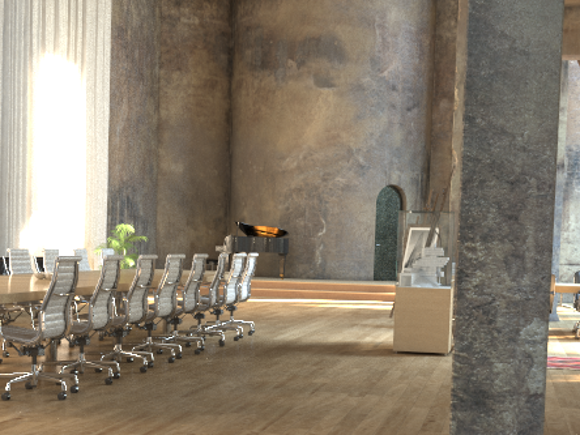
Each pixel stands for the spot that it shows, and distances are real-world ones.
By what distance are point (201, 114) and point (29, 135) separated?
889 cm

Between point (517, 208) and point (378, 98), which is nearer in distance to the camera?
point (517, 208)

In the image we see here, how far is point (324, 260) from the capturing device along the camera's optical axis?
88.7 feet

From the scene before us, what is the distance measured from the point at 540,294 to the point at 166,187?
23.1 m

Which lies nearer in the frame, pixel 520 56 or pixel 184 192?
pixel 520 56

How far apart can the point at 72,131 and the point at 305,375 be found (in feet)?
43.2

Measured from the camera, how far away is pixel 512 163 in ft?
18.1

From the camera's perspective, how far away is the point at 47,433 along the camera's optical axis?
261 inches

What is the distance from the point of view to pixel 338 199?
2707 cm

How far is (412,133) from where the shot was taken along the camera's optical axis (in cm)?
2783

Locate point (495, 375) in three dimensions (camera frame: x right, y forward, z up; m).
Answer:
(0.99, 5.52, -0.76)

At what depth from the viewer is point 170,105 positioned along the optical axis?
92.5 feet

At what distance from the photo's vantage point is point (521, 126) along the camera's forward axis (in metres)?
5.53

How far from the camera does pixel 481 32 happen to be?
5580 millimetres

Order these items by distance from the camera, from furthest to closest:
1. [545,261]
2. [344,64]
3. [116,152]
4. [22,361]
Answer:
[344,64]
[116,152]
[22,361]
[545,261]

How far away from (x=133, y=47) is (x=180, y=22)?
2486 mm

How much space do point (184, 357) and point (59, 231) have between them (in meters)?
10.8

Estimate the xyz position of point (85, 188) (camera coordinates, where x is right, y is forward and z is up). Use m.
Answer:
(-4.01, 22.59, 0.55)

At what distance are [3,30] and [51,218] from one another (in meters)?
3.70

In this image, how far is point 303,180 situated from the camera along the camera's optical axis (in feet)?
89.2

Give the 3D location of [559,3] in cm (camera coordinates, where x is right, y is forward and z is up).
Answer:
(125, 552, 99)

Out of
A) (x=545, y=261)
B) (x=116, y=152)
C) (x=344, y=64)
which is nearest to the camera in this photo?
(x=545, y=261)
